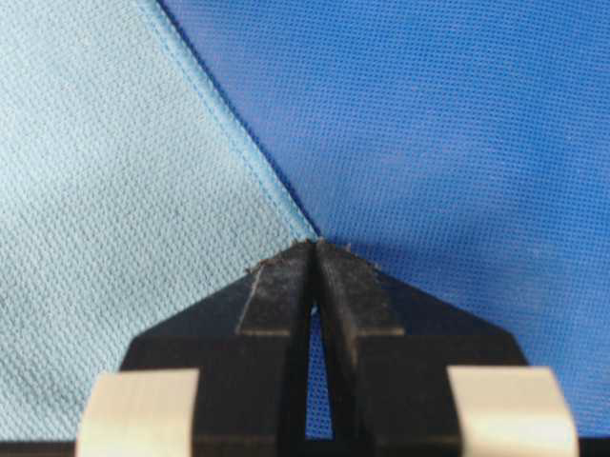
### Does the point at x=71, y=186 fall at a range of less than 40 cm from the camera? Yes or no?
Yes.

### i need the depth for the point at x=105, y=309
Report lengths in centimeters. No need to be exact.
16 cm.

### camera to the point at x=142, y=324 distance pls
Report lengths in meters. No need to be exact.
0.16 m.

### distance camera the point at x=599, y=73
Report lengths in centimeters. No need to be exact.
16 cm.

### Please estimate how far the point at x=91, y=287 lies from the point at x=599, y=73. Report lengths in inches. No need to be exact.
6 in.

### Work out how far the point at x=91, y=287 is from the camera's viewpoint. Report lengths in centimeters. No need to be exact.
16 cm.

